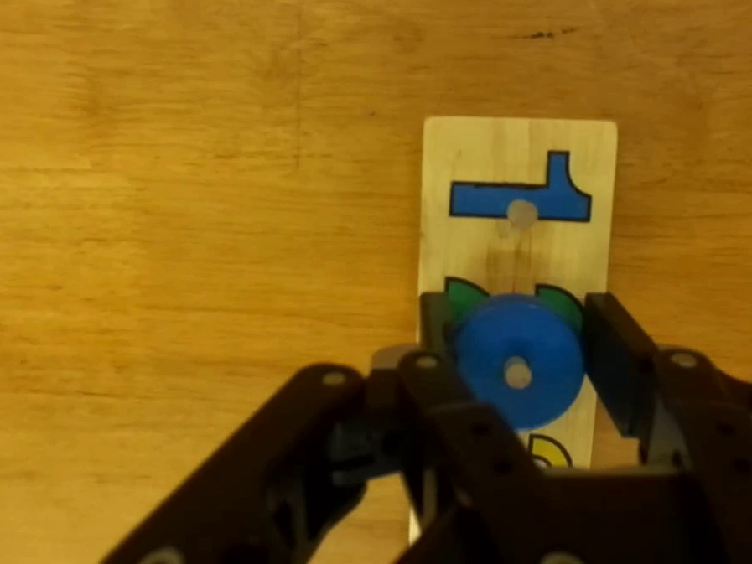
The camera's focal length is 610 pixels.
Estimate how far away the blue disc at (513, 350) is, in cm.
15.5
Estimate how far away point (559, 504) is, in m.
0.080
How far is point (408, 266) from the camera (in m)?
0.189
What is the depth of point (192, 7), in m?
0.180
